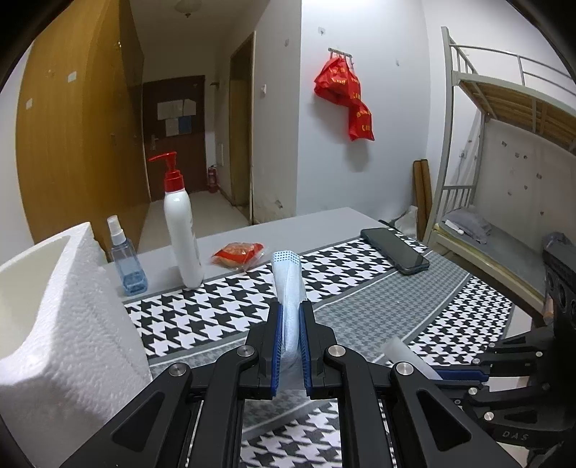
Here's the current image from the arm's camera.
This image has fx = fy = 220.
- An arrow in the image starts at the black phone and ends at the red snack packet at (239, 253). Ignoring vertical movement, which way does it point, right or left?
A) right
B) left
- B)
- Suppose the black phone and the spray bottle at (126, 259) were aligned directly in front of the lens, one behind the other. Which would be hidden, the black phone or the spray bottle at (126, 259)?
A) the black phone
B) the spray bottle
- A)
- To move the view from the black phone over to the white pump bottle at (181, 230), should the frame pan left or right?
A) right
B) left
- B)
- Of the pale blue face mask or the white pump bottle at (181, 230), which one would someone be wrong to call the one on the right in this photo?
A) the pale blue face mask
B) the white pump bottle
- B)
- From the camera's view, which side of the pale blue face mask should I push, right or left, to slide it away from the spray bottle at (126, 259)?
A) right
B) left
- B)
- Assuming the white pump bottle at (181, 230) and the pale blue face mask were identical in real size, which would cover fewer pixels, the pale blue face mask or the white pump bottle at (181, 230)?
A) the white pump bottle
B) the pale blue face mask
- A)
